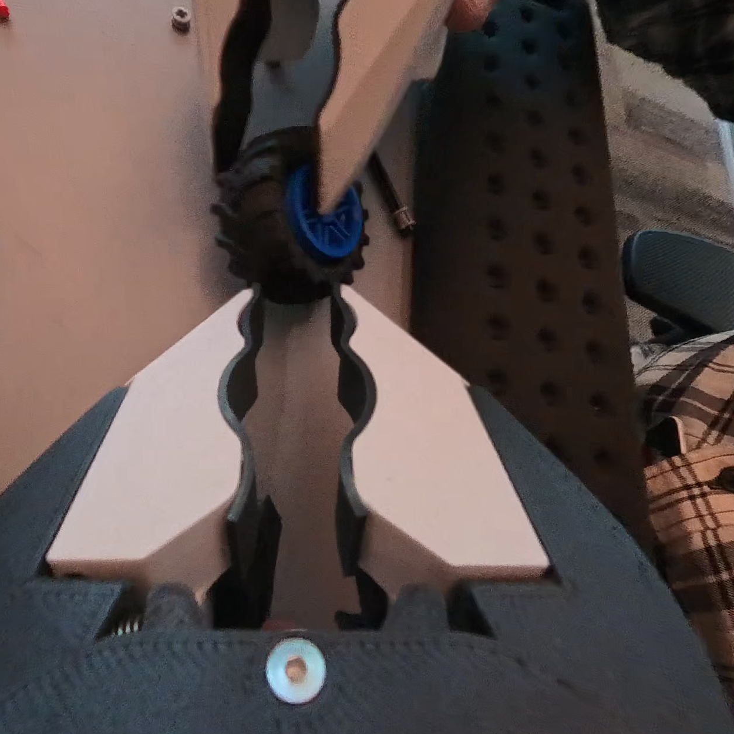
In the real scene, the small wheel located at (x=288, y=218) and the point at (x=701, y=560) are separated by 22.8 centimetres, point to point.
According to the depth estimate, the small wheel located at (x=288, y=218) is 13.5 centimetres from the camera.
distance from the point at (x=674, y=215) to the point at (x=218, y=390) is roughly 183.1 centimetres
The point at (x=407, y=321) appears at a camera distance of 19.4 centimetres.
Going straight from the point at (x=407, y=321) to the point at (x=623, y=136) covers 173.0 centimetres.
